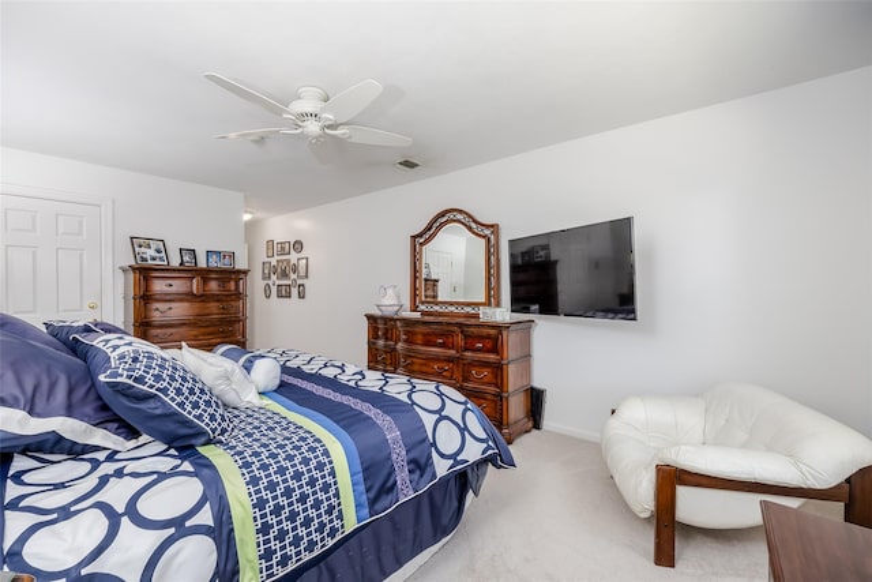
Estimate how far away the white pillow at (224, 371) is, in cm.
170.1
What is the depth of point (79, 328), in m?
1.798
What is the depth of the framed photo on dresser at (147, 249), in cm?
414.1
